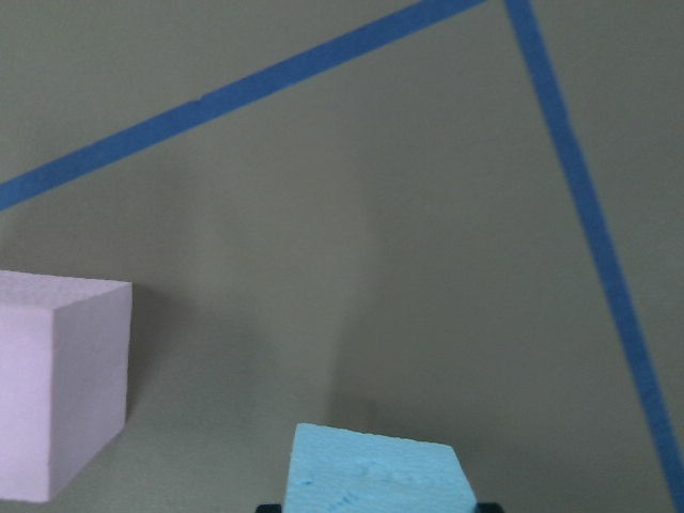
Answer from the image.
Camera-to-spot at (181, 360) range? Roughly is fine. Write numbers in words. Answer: Twenty-one centimetres.
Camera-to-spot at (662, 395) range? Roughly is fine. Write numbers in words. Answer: Twenty-two centimetres.
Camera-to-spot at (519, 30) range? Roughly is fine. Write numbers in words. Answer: Twenty centimetres.
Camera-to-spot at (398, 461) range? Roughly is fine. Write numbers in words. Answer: Sixteen centimetres.
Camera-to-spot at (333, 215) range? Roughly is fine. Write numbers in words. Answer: Twenty centimetres.
